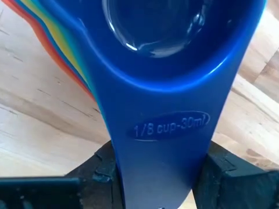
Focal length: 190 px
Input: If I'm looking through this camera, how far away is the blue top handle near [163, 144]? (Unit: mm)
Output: about 68mm
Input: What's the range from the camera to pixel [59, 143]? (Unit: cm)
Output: about 13.5cm
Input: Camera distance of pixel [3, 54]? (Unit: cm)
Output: about 11.1cm
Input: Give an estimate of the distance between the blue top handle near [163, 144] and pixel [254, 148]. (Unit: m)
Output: about 0.137m
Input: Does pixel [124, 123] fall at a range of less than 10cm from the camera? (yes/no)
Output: yes
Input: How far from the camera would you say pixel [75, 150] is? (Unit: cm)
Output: about 13.9cm
